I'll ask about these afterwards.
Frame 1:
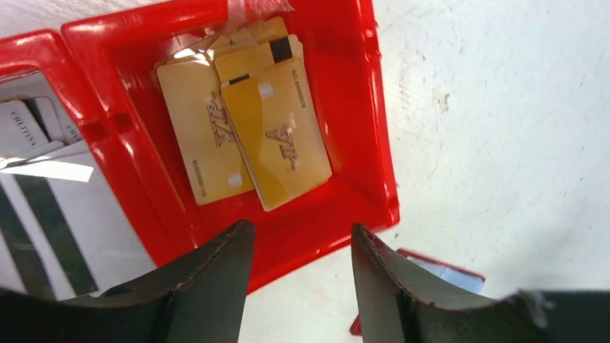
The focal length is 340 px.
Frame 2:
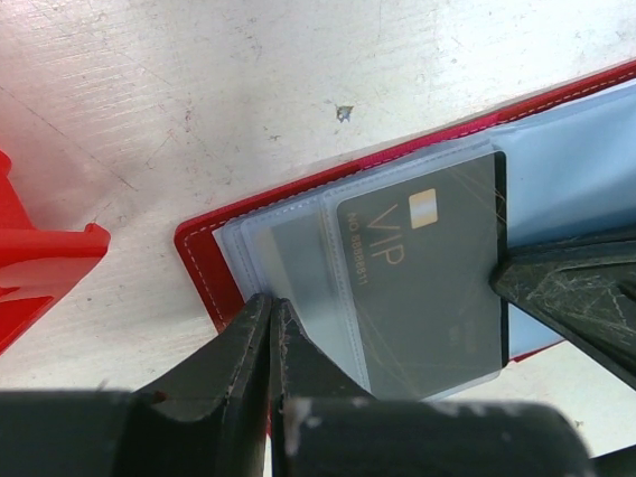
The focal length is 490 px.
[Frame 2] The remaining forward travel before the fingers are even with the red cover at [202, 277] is 0.3 inches.
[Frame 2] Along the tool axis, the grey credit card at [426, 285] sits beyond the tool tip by 0.5 inches.
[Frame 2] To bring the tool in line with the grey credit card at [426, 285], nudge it right.
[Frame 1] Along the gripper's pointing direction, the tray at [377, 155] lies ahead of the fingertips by 1.9 inches.
